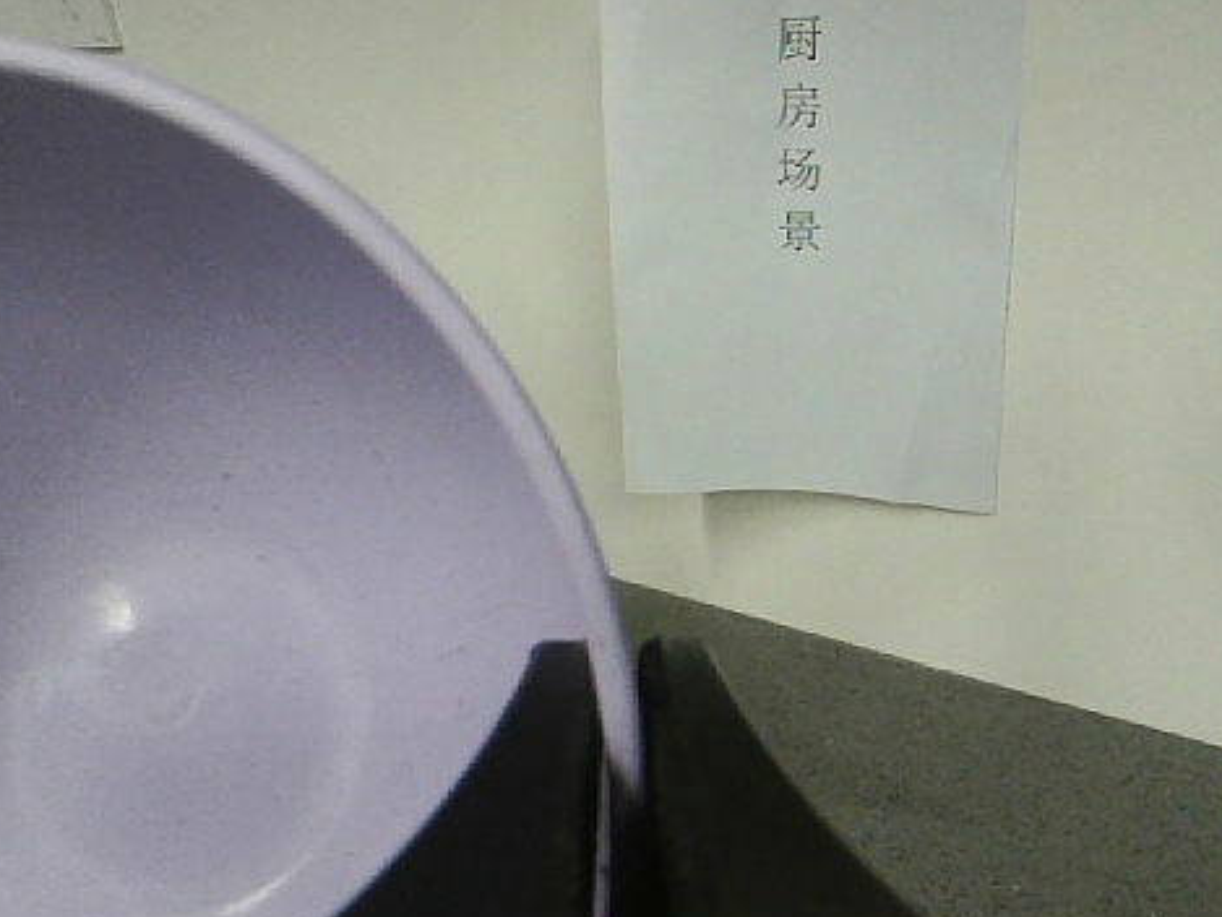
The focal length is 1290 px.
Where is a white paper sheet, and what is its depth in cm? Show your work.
Location: (814, 108)
Edges: (613, 230), (1009, 230)
Span in the image = 1009 - 613 = 396 px
Actual span ≈ 20.5 cm
Depth = focal length · actual span / span in the image = 1290 · 20.5 / 396 = 66.8 cm
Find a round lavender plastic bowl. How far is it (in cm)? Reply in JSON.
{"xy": [194, 537], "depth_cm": 16.8}
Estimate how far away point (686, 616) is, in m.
0.849
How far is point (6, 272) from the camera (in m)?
0.147
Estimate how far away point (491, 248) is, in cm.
83.1
